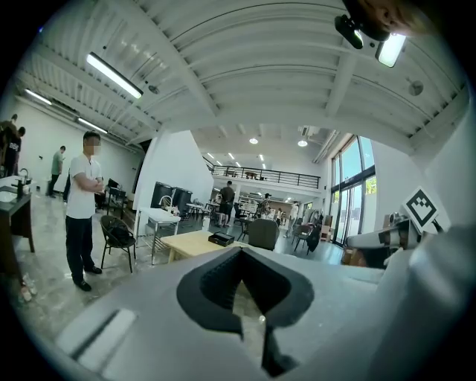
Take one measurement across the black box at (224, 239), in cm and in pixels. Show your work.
True size: about 27.8 cm
Edges: (211, 235), (232, 242)
Apparent size = sqrt((232 - 211)^2 + (242 - 235)^2) = 22 px
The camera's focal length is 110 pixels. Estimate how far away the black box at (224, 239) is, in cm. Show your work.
Distance = focal length * true size / apparent size = 110 * 27.8 / 22 = 139.0 cm
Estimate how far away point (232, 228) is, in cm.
437.6
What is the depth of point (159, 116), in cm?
211.2
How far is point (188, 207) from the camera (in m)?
3.733
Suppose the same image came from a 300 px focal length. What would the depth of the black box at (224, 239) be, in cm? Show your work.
Distance = focal length * true size / apparent size = 300 * 27.8 / 22 = 379.1 cm
